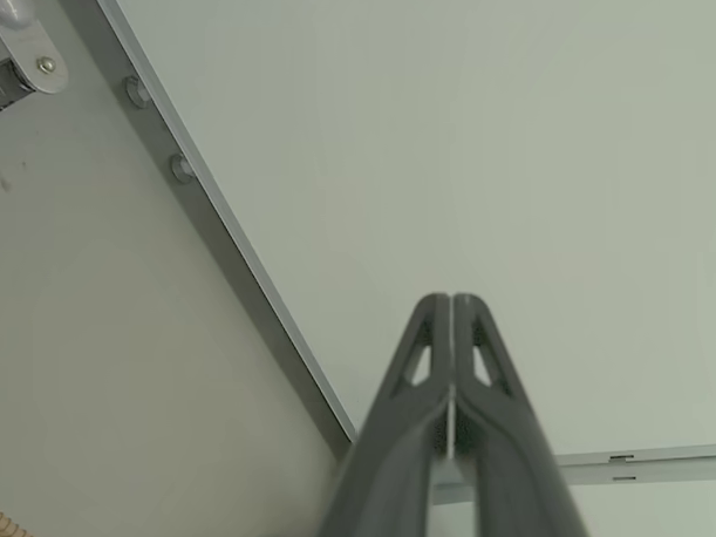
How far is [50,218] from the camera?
0.594 meters

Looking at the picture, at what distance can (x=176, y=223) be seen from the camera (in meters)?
0.753

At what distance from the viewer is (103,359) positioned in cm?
62.1

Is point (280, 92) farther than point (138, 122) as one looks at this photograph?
No

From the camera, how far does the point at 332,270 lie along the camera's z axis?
72.9cm

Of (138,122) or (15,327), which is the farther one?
(138,122)

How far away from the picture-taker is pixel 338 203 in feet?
2.202

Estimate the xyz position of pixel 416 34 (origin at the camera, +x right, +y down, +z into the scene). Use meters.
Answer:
(0.057, -0.221, 0.540)

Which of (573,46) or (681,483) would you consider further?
(681,483)

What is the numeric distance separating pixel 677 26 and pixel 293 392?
0.720 m

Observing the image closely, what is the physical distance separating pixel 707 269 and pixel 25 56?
2.276 ft

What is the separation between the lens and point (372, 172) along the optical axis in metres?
0.636

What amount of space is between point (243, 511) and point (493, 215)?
1.654 feet

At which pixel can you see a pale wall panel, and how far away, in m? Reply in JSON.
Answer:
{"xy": [681, 135], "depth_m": 0.519}

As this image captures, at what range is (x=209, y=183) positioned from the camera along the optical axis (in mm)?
703

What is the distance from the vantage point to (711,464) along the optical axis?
765 millimetres

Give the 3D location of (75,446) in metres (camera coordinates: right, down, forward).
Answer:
(-0.267, 0.170, 0.573)

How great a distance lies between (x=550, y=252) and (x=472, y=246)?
0.089 m
